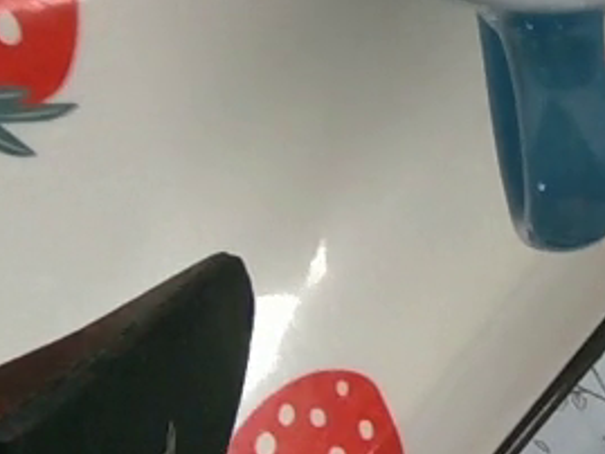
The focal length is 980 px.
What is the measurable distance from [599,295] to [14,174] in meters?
0.139

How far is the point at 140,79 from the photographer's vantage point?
0.761 feet

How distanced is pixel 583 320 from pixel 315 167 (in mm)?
74

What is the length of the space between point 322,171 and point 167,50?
0.045 m

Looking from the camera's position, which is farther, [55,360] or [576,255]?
[576,255]

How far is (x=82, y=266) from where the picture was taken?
0.241m

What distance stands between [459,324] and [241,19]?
89mm

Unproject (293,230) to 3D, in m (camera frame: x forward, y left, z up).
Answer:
(0.236, 0.001, -0.001)

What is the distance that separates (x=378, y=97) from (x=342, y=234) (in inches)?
1.33

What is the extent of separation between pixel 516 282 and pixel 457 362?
2.4cm

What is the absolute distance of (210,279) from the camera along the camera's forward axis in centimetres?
13.3

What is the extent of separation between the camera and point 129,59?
231 millimetres

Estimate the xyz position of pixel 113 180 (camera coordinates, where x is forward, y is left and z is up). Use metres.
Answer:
(0.237, 0.042, 0.011)

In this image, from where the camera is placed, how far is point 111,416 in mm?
102

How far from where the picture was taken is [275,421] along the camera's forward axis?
24.4 centimetres

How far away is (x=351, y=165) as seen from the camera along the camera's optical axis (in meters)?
0.231

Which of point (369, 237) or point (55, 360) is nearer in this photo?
point (55, 360)

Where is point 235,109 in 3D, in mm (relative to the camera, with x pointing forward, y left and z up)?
(231, 15, 28)

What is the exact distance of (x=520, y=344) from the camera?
23.4 centimetres

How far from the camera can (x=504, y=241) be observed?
0.231 meters
